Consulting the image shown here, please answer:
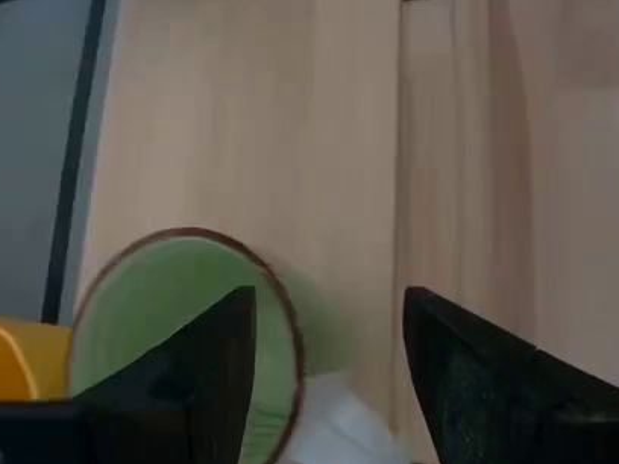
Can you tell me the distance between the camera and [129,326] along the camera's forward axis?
0.593 feet

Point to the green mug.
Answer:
(163, 287)

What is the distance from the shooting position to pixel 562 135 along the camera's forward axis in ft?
1.20

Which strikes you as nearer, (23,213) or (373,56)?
(373,56)

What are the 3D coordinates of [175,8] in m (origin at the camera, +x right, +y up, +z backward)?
(-0.089, 0.148, -0.320)

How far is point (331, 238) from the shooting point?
25.5cm

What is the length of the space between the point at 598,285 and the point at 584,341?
0.04 metres

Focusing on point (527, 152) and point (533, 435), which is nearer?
point (533, 435)

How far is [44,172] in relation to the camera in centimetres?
169.8

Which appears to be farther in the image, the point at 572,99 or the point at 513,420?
the point at 572,99

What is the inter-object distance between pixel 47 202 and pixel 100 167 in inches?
61.10

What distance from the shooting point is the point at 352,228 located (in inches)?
9.92

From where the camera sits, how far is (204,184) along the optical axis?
0.29 m

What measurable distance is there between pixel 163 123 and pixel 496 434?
0.28m

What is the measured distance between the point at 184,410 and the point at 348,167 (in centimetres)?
21.1

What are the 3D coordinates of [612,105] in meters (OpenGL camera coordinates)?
(0.219, 0.092, -0.359)

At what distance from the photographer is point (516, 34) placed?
39.1cm

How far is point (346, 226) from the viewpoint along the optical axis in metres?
0.25
